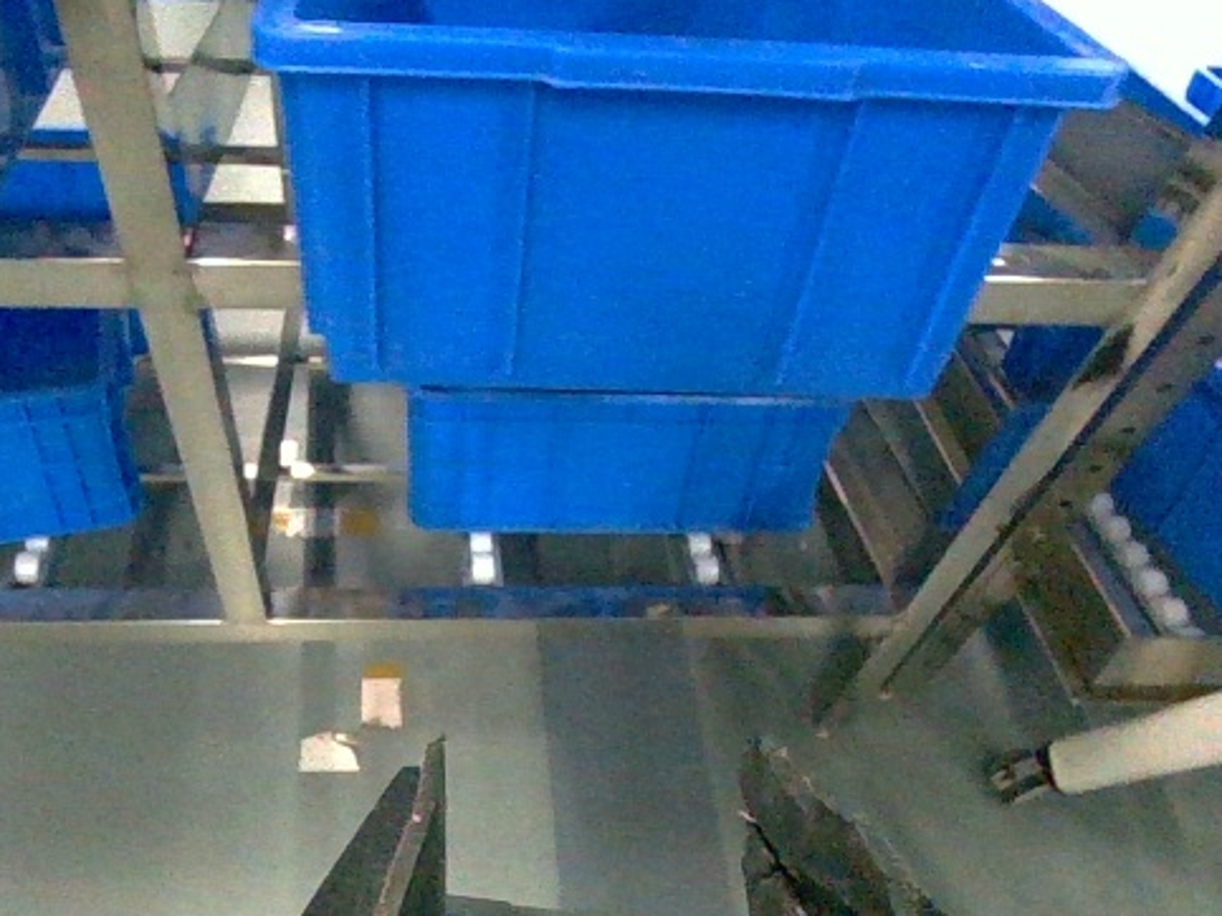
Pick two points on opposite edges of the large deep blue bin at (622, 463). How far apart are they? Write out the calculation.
True size: about 40.0 cm
Edges: (412, 459), (822, 467)
Apparent size = sqrt((822 - 412)^2 + (467 - 459)^2) = 410 px
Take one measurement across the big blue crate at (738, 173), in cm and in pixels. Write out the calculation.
True size: about 32.5 cm
Edges: (294, 173), (1033, 173)
Apparent size = 1033 - 294 = 739 px
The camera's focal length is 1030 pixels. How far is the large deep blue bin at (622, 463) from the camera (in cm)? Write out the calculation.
Depth = focal length * true size / apparent size = 1030 * 40.0 / 410 = 100.5 cm
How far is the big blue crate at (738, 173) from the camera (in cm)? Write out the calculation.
Depth = focal length * true size / apparent size = 1030 * 32.5 / 739 = 45.3 cm
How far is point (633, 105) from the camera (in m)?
0.413
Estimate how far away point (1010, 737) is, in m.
1.237
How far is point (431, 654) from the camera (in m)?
1.256
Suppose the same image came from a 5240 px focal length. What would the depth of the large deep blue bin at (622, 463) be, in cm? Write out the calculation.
Depth = focal length * true size / apparent size = 5240 * 40.0 / 410 = 511.2 cm
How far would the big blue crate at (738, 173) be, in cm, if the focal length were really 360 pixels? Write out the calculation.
Depth = focal length * true size / apparent size = 360 * 32.5 / 739 = 15.8 cm
